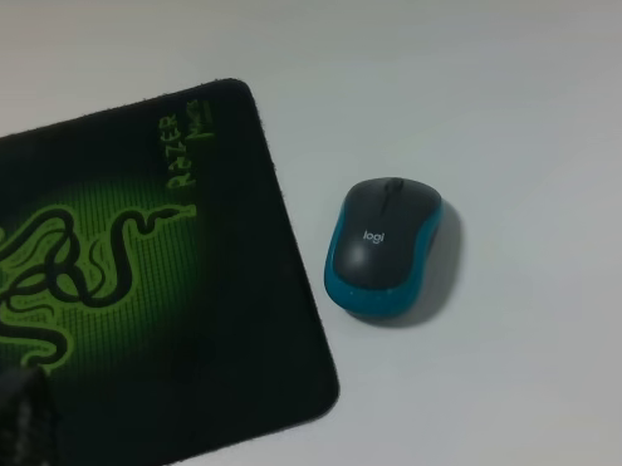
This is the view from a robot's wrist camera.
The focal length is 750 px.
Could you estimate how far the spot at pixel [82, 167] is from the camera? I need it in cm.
51.4
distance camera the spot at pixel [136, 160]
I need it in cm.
51.2
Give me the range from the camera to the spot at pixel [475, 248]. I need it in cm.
43.1
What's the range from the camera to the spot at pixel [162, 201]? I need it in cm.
48.5
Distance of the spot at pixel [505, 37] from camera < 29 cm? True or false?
False
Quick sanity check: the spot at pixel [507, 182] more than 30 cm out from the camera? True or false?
True
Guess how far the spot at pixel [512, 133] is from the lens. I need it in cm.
47.9
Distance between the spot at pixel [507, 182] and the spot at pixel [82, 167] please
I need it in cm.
27.9
